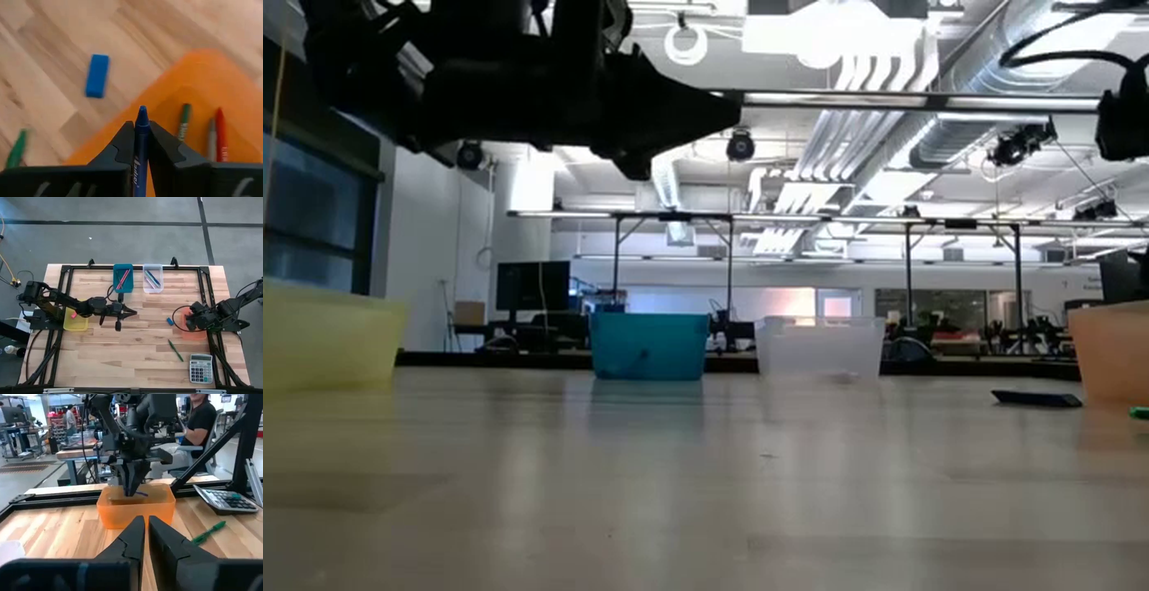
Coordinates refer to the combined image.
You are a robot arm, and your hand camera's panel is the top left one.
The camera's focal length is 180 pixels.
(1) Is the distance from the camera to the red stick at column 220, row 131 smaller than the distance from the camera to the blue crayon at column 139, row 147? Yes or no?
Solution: no
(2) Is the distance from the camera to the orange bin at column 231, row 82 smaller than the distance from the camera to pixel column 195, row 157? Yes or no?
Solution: no
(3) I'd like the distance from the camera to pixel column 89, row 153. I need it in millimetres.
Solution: about 195mm
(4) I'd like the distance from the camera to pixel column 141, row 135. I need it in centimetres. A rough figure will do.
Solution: about 9cm
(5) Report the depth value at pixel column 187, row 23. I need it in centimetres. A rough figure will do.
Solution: about 20cm
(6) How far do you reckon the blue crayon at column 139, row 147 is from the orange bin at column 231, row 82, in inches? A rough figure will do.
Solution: about 6in
